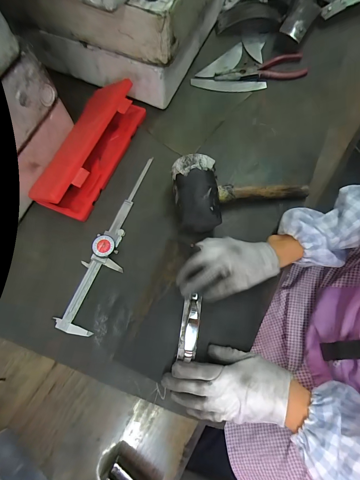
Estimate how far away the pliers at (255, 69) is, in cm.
52.6
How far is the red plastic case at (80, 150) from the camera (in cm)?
43.3
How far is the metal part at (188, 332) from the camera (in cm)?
35.0
